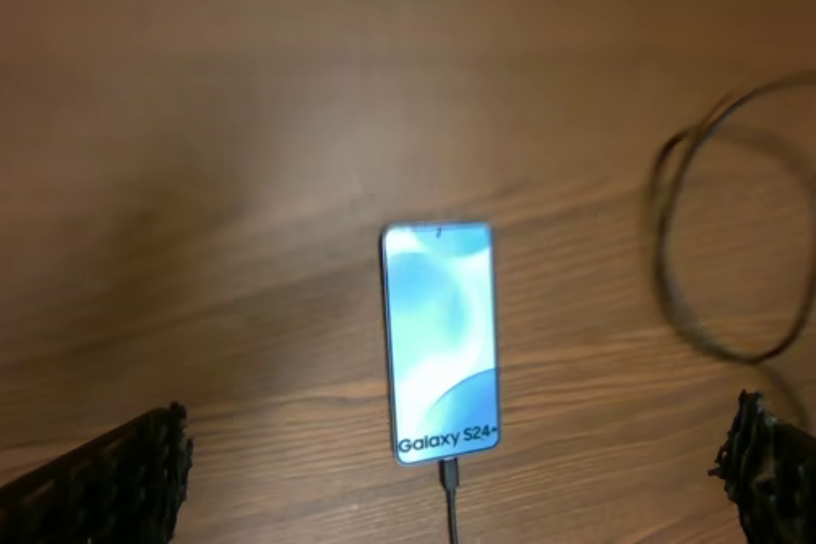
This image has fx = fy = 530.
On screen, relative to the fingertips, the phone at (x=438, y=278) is higher.
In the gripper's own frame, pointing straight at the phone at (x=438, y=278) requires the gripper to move down.
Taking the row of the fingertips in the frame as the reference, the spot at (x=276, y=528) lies below it.
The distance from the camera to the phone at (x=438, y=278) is 346 millimeters.
